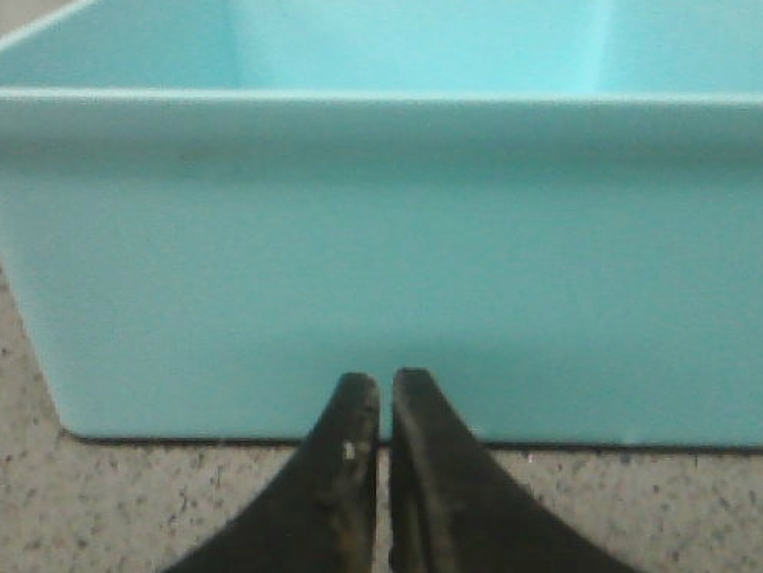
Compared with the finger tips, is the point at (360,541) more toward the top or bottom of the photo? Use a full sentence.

The point at (360,541) is closer to the bottom edge than the finger tips.

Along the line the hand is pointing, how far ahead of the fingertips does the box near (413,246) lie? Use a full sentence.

Measured along the approach axis, the fingertips are short of the box near (413,246) by 7.0 centimeters.

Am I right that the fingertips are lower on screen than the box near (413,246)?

Yes.

